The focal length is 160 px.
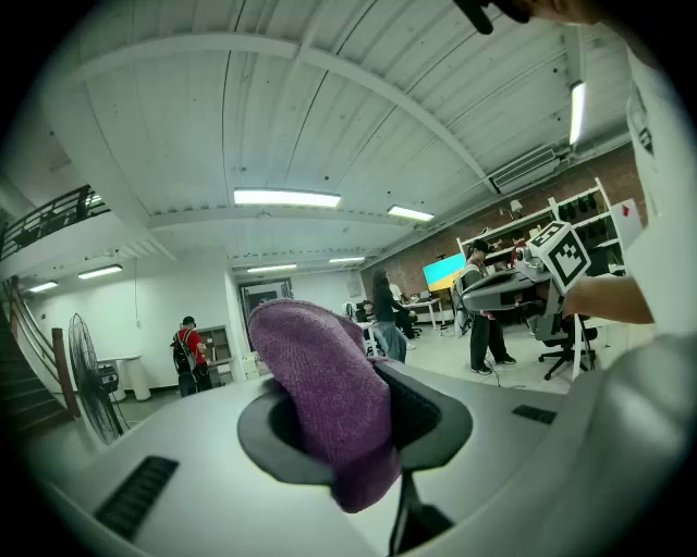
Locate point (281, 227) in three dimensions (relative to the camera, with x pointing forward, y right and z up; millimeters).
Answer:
(3014, -1376, 1035)

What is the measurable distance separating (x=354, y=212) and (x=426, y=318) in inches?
147.69

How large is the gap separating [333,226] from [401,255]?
2.770m

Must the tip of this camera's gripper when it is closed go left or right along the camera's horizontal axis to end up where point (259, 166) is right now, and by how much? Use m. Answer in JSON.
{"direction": "left", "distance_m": 1.058}

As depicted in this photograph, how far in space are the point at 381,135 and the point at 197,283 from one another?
384.2 cm

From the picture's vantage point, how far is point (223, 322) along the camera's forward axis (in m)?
2.594

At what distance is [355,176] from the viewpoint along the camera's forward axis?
2116 millimetres

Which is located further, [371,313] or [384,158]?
[371,313]

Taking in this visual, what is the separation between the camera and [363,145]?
5.216 feet

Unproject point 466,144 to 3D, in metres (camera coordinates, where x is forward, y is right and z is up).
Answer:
(1.580, 1.565, 1.861)

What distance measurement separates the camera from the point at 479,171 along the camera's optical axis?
2011mm

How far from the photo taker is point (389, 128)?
1.397 meters

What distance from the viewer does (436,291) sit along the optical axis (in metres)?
4.335

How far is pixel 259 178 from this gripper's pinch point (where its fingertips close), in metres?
2.350

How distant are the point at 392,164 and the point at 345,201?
1.009 metres

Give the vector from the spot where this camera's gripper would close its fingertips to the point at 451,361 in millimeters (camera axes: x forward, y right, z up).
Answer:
(2024, 1507, -1186)

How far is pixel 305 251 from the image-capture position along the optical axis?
459.3cm

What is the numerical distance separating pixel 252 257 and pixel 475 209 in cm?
566.0

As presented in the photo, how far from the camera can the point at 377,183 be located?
7.739 ft

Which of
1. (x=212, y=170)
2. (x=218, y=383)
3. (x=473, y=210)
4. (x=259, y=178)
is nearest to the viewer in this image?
(x=212, y=170)

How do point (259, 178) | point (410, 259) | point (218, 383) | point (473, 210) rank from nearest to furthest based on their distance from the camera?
point (259, 178) < point (218, 383) < point (473, 210) < point (410, 259)

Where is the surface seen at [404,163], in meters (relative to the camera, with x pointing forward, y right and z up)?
(1.992, 0.750, 1.660)

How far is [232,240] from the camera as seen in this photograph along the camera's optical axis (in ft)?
9.472

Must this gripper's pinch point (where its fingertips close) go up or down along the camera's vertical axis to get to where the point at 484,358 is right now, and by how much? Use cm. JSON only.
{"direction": "down", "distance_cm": 89.7}

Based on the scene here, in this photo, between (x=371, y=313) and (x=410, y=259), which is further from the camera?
(x=410, y=259)

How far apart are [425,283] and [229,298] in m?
5.034
